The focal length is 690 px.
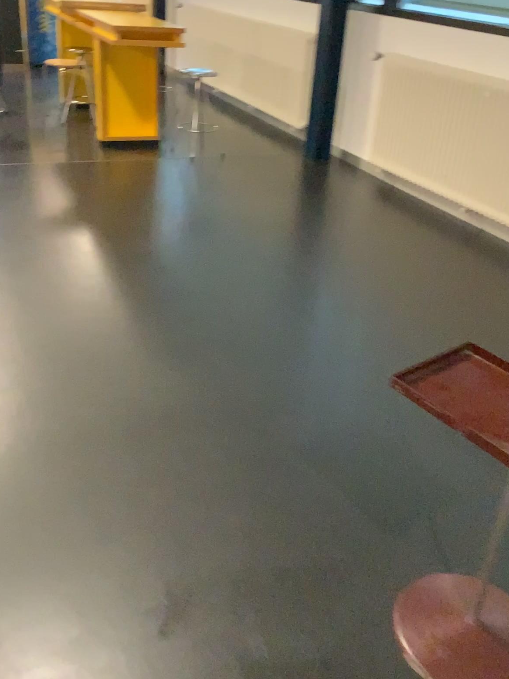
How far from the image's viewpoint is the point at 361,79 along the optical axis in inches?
194

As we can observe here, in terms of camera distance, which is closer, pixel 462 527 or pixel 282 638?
pixel 282 638

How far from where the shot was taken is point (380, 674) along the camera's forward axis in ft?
4.98

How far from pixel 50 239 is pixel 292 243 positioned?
1269mm

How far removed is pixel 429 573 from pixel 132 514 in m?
0.79

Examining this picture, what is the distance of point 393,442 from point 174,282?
4.61ft

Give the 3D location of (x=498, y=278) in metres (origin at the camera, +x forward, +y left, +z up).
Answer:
(3.55, -1.26, 0.31)

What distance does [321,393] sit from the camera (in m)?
2.47

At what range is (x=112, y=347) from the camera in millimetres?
2663

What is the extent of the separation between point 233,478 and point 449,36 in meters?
3.38

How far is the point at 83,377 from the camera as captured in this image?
2470 mm

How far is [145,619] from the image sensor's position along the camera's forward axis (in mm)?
1600

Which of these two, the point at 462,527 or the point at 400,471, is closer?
the point at 462,527

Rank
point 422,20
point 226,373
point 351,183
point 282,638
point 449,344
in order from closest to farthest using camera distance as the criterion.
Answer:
point 282,638, point 226,373, point 449,344, point 422,20, point 351,183

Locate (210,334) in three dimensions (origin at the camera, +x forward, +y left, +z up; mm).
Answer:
(2803, 177, 20)

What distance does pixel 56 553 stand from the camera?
1.75m

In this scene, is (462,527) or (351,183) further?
(351,183)

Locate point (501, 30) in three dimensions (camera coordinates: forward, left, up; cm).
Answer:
(390, -141, 177)

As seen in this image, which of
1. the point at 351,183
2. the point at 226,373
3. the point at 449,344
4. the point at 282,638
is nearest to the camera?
the point at 282,638

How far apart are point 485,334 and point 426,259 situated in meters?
0.87

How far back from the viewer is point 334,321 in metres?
2.97

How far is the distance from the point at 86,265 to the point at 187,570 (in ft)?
6.37

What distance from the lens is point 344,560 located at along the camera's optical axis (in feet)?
5.88
